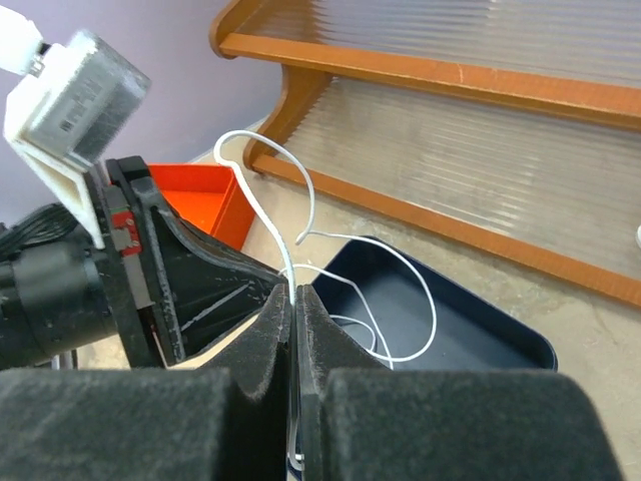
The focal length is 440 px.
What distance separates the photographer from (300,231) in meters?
0.477

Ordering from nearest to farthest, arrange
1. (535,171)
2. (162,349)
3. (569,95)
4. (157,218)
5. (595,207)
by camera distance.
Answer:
(157,218) < (162,349) < (569,95) < (595,207) < (535,171)

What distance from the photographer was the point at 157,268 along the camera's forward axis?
0.192 meters

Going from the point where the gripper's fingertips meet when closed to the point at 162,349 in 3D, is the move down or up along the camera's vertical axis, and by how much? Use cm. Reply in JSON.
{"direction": "down", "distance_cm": 3.8}

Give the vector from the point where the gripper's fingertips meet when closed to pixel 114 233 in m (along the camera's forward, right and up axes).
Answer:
(0.019, -0.072, 0.020)

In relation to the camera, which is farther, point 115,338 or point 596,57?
point 115,338

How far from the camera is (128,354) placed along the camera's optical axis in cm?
19.2

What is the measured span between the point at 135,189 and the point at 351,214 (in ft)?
1.007

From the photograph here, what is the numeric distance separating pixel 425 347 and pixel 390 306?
0.162ft

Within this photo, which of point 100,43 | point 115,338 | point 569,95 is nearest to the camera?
point 100,43

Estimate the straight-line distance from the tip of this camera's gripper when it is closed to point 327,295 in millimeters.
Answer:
257

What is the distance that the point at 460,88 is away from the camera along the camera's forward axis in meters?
0.304

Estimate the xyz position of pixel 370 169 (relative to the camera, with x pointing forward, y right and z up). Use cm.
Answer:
(48.9, 5.4, 7.8)

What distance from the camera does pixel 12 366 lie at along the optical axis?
17.8 centimetres

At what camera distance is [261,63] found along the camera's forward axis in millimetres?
581

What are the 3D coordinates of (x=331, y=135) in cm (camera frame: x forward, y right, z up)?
(53.5, 1.2, 12.8)

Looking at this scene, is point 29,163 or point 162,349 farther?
point 162,349

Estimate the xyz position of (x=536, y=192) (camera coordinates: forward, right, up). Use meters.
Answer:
(0.417, 0.202, 0.044)

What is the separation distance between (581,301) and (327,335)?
33.7 centimetres

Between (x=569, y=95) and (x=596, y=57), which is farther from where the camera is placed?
(x=596, y=57)

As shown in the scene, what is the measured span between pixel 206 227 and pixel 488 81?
1.138 feet

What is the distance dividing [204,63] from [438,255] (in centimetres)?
37.6

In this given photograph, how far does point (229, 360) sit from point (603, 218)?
40.3 cm

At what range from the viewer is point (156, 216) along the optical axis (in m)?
0.185

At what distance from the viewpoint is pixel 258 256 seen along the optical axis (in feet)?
1.567

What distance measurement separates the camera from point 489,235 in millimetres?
385

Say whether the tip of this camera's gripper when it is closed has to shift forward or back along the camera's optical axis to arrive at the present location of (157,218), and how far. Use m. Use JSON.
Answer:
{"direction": "forward", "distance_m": 0.036}
